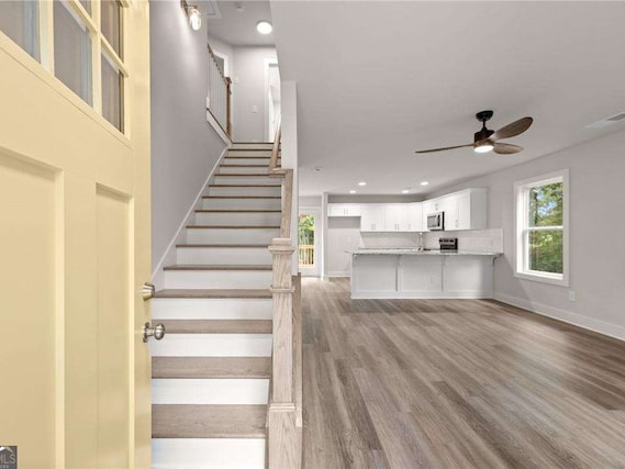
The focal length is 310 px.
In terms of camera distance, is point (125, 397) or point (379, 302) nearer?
point (125, 397)

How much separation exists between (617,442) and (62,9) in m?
3.13

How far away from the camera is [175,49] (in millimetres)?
2655

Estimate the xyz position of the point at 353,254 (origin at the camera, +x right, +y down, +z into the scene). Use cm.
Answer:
(76, 38, 586)

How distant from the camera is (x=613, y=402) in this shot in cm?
231

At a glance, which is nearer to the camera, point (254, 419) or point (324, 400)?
point (254, 419)

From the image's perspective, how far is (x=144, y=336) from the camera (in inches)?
35.4

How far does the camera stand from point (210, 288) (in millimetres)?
2389

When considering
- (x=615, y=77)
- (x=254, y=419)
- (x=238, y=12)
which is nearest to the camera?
(x=254, y=419)

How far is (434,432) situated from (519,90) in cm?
275

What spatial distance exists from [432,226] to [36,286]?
7897mm

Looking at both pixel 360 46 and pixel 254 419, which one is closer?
pixel 254 419

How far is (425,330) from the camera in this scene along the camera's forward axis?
13.2ft

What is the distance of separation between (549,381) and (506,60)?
2.54m

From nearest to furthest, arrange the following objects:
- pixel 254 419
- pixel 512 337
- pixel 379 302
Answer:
pixel 254 419 < pixel 512 337 < pixel 379 302

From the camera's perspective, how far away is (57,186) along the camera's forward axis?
1.79 feet

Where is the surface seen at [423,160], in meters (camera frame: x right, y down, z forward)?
(1.79, -1.19, 5.06)

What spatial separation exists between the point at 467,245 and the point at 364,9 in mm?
6129

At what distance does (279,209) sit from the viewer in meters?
3.22

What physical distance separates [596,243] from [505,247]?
165 centimetres

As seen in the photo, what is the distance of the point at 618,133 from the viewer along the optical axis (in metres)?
3.73

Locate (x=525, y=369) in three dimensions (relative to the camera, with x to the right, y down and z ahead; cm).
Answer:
(191, 122, 285)

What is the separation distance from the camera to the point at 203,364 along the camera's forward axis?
1.76 meters
